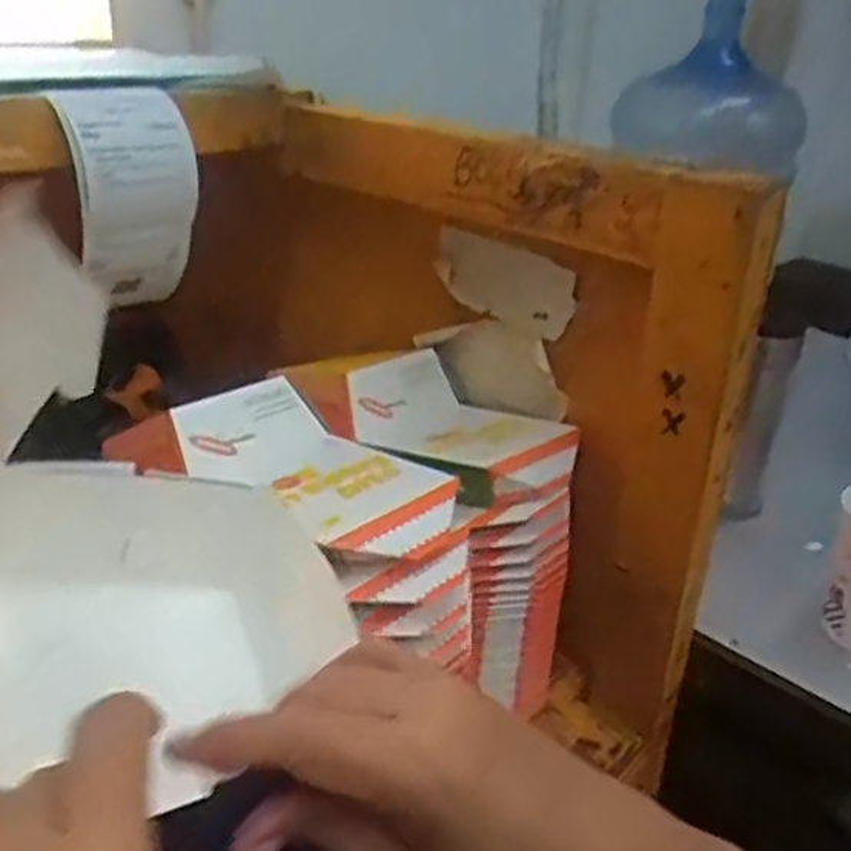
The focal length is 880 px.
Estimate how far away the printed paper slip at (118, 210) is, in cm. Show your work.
Edge pixels: (112, 88), (161, 301)
True size ≈ 14.7 cm
Size in pixels = sqrt((161 - 112)^2 + (301 - 88)^2) = 219 px
Depth = focal length * true size / size in pixels = 880 * 14.7 / 219 = 59.1 cm
